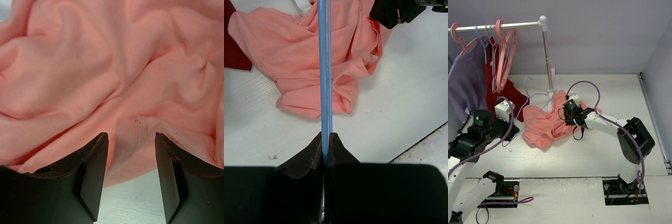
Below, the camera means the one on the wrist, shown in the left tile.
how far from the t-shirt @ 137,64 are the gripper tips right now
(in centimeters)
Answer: It's 6.3 centimeters.
